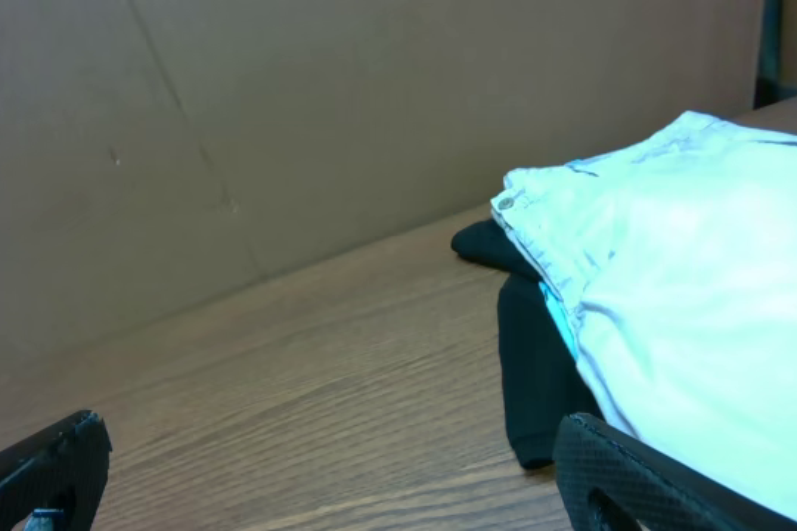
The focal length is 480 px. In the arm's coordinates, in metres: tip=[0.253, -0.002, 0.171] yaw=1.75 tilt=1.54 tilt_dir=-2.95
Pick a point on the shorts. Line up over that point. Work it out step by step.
Shorts: at (688, 280)
Where the gripper would land: below the picture
Error right in the picture ≈ 0.188 m
Error up in the picture ≈ 0.203 m
Picture right, in the arm's axes = (cos(yaw), sin(yaw)) = (cos(1.75), sin(1.75)) = (-0.178, 0.984)
Picture up, in the arm's axes = (-sin(yaw), cos(yaw)) = (-0.984, -0.178)
Move = error right · picture right + error up · picture up = 0.188 · (-0.178, 0.984) + 0.203 · (-0.984, -0.178) = (-0.233, 0.149) m
Target = tip + move = (0.253, -0.002) + (-0.233, 0.149) = (0.020, 0.147) m
Distance to move = √((-0.233)² + 0.149²) = 0.277 m
Lined up to begin with (within 0.02 m)? 0.277 ≥ 0.02, so no
